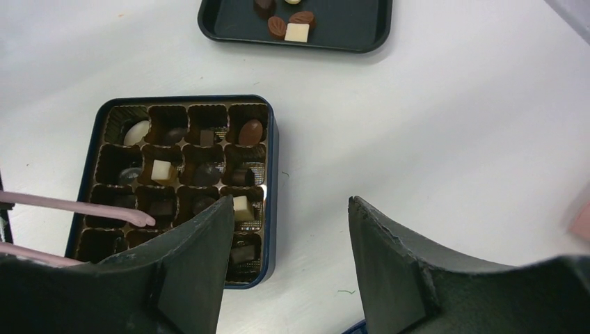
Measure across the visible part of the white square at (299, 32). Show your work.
Physical span ≈ 2.7 cm
Edges: (286, 31), (308, 33)
Apparent span = √((308 - 286)² + (33 - 31)²) = 22 px
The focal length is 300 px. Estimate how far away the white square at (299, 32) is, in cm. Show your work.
Depth = focal length · physical span / apparent span = 300 · 2.7 / 22 = 36.8 cm
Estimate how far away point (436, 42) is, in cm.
37.2
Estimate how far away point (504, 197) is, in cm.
31.1
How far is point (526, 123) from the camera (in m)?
0.333
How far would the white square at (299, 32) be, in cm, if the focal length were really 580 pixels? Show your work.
Depth = focal length · physical span / apparent span = 580 · 2.7 / 22 = 71.2 cm
